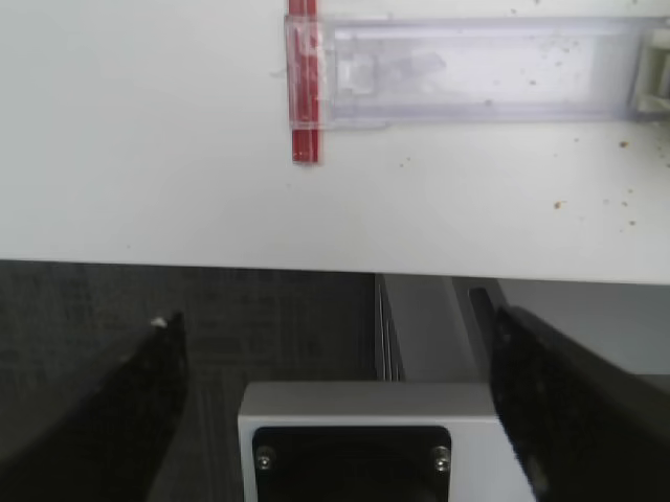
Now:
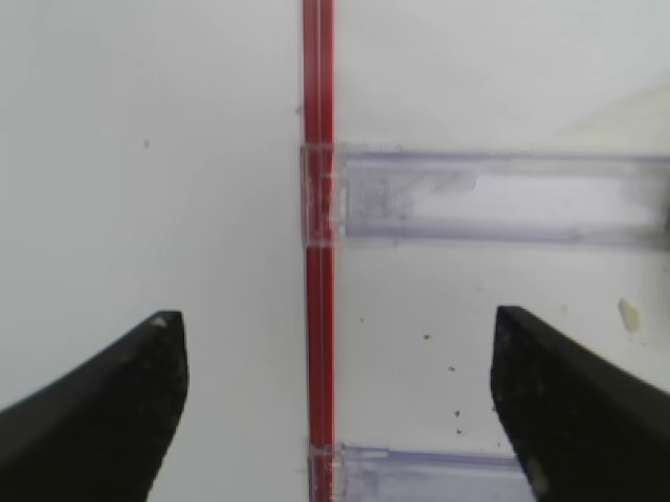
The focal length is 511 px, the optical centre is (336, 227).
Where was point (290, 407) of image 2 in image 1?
out of view
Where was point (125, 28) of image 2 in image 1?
out of view
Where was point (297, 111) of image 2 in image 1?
out of view
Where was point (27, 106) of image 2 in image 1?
out of view
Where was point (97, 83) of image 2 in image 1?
out of view
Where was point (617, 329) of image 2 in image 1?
out of view
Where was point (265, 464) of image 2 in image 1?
[230, 75]
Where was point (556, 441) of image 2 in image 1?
on the gripper
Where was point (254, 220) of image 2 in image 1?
out of view
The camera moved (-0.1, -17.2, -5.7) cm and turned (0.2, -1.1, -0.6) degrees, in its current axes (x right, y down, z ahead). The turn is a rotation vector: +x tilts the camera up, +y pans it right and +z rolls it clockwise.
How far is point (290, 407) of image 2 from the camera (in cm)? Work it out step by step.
In image 1: out of view, so can't triangulate
Estimated depth ≈ 23.7 cm
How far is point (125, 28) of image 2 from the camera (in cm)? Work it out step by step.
In image 1: out of view, so can't triangulate
Estimated depth ≈ 18.3 cm
